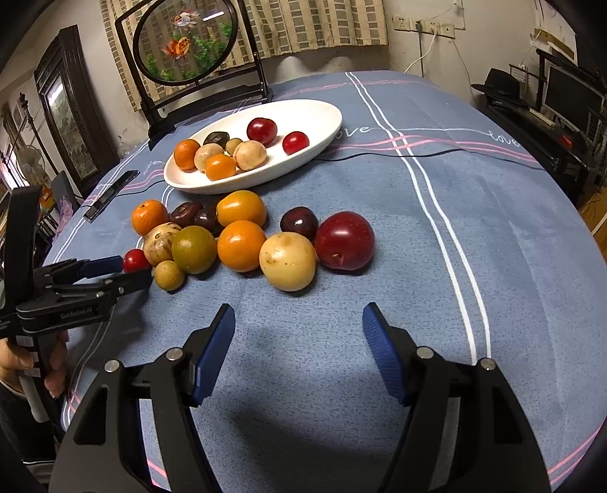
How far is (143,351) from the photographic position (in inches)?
5.49

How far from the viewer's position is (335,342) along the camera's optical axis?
12.7cm

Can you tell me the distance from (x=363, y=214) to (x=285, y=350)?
0.119 metres

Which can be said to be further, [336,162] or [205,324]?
[336,162]

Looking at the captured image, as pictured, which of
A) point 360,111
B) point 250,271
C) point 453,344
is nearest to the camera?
point 453,344

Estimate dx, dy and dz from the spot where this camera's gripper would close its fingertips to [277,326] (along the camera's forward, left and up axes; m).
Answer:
(0.011, 0.016, -0.013)

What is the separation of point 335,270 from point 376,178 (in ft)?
0.348

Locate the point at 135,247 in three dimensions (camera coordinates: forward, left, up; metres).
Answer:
(0.228, 0.196, 0.000)

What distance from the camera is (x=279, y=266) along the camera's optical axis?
13.3 cm

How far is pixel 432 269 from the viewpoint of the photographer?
0.140 metres

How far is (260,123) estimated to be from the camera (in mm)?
271

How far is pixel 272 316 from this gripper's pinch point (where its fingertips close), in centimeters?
2.6

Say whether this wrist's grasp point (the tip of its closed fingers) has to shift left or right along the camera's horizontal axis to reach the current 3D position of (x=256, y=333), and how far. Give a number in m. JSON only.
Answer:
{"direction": "left", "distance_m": 0.029}

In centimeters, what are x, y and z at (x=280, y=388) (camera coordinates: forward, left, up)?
(11.3, 1.1, -7.8)

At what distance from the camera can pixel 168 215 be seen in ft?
0.784

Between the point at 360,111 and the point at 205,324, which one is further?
the point at 360,111

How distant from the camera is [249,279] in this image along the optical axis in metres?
0.168

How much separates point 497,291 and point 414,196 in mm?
110

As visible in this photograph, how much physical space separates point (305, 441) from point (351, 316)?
0.078 metres

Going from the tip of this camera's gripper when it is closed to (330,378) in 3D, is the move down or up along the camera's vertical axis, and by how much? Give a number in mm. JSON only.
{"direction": "down", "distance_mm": 34}

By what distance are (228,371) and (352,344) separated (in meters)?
0.076

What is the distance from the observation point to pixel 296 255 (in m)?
0.134

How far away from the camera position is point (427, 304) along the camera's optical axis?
0.411 ft

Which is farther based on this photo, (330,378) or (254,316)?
(254,316)

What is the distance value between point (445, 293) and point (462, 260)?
32 mm

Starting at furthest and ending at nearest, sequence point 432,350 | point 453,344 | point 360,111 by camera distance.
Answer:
1. point 360,111
2. point 453,344
3. point 432,350

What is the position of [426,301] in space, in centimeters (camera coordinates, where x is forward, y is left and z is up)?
(12.7, -7.8, -3.3)
